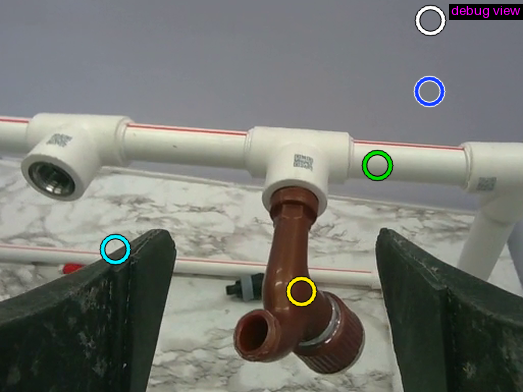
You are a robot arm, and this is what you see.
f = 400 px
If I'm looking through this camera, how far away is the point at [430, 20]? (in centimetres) about 56.1 centimeters
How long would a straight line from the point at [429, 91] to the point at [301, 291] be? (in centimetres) about 56.0 centimeters
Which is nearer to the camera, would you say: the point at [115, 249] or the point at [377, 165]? the point at [377, 165]
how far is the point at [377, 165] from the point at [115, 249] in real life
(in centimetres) about 58.0 centimeters
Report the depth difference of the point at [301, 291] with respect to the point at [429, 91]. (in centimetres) about -45.0 centimeters
